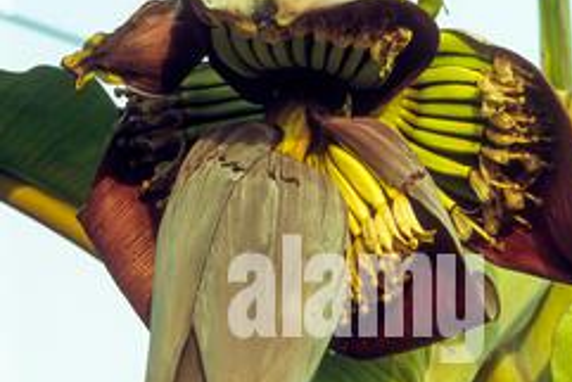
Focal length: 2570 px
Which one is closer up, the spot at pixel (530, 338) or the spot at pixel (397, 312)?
the spot at pixel (397, 312)
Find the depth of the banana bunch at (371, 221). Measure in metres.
1.61 meters
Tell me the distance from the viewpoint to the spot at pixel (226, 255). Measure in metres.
1.53 meters
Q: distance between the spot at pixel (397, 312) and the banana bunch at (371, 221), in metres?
0.10 meters
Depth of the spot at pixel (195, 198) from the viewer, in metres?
1.57 meters
